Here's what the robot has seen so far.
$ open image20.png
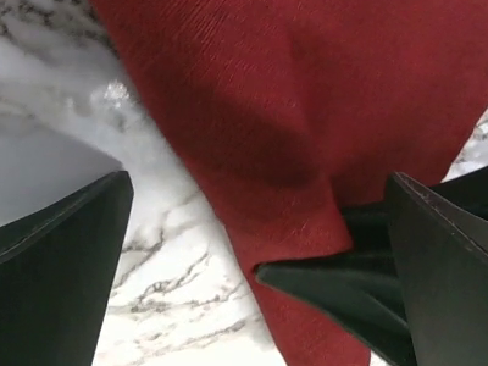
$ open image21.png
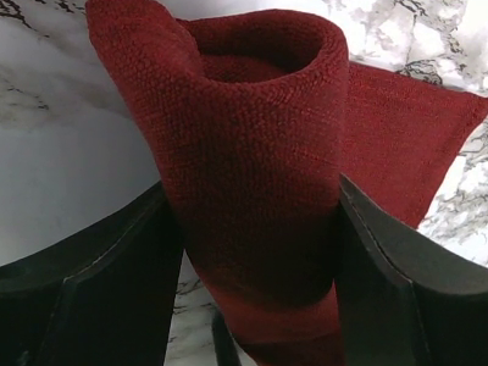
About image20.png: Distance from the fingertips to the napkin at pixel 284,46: 4.4cm.
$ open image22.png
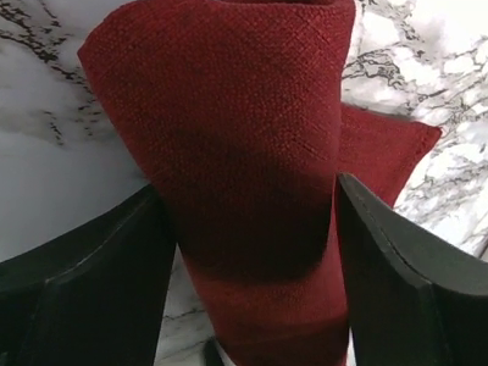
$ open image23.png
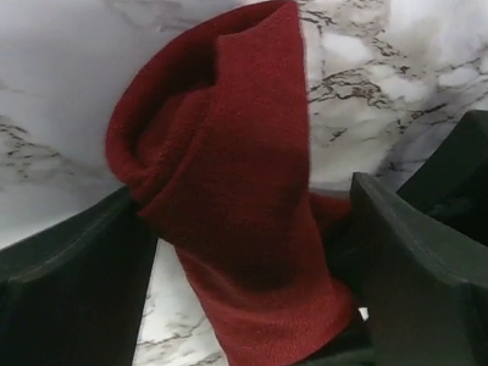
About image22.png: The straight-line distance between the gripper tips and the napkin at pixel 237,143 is 4.1cm.
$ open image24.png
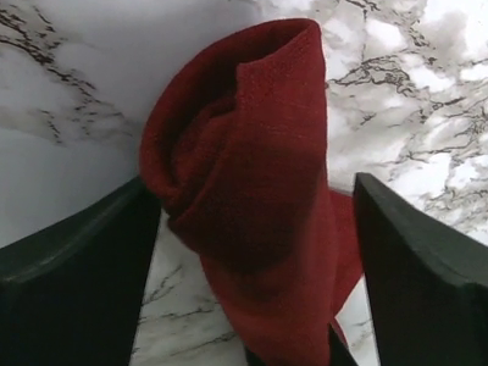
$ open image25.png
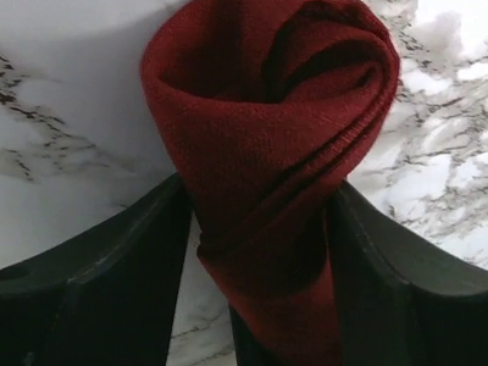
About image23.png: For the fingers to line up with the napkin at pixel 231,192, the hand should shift 0.5cm to the left.
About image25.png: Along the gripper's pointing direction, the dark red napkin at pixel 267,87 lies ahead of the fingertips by 1.4cm.
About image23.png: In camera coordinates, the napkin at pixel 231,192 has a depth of 12.5cm.
